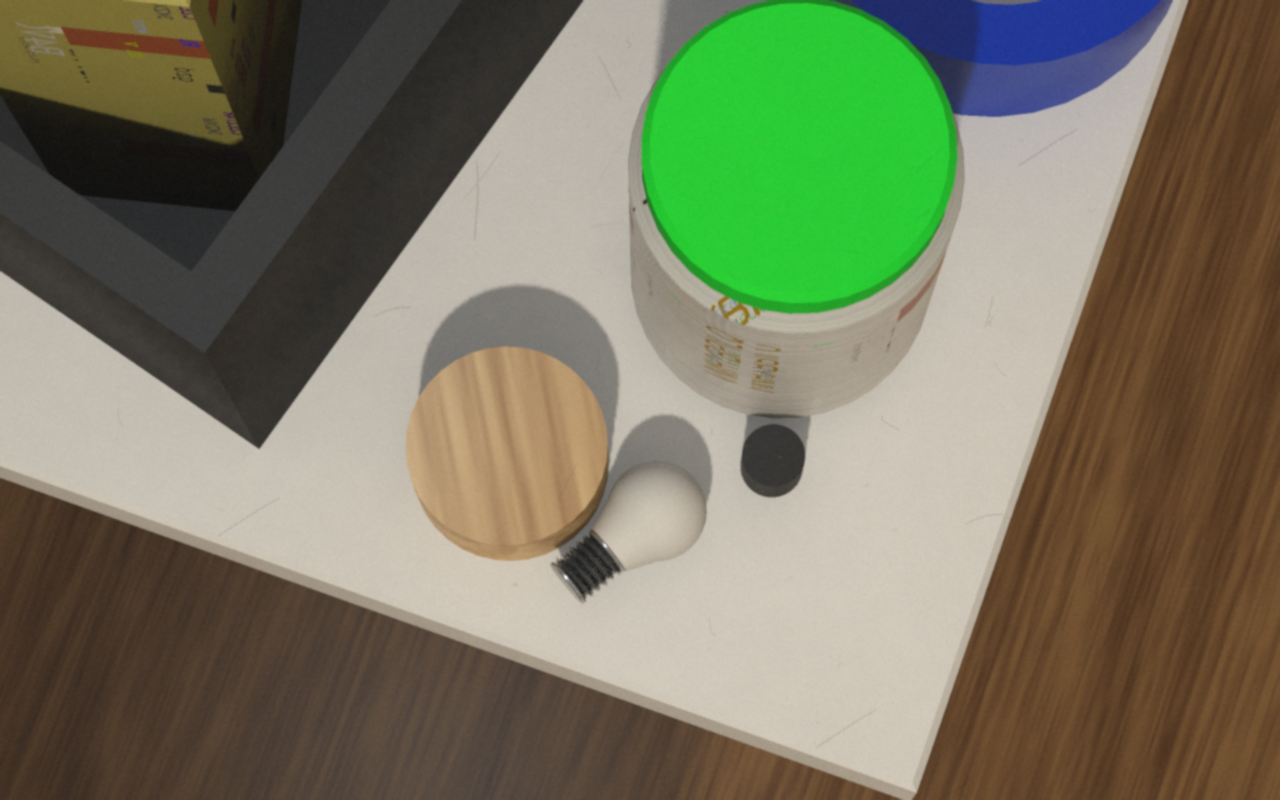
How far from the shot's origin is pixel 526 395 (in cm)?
93.7

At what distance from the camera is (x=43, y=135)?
913 millimetres

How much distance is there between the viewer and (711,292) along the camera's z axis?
0.855m

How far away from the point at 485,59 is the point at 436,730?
95.2cm

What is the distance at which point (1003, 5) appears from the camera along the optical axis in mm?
934

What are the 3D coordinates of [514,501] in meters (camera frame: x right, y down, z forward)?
(-0.032, 0.026, 0.932)

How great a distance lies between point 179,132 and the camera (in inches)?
35.28

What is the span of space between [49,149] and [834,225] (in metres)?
0.213

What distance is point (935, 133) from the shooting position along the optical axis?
845 mm

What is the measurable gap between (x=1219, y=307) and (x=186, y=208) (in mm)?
999

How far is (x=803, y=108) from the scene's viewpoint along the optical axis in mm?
846

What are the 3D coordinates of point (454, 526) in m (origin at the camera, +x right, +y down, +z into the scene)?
(-0.047, 0.032, 0.931)

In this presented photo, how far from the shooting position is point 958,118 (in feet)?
3.209

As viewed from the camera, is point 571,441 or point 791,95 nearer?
point 791,95

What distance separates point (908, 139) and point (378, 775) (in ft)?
3.403

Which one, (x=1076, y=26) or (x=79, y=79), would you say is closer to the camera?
(x=79, y=79)

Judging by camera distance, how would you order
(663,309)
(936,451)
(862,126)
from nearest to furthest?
1. (862,126)
2. (663,309)
3. (936,451)
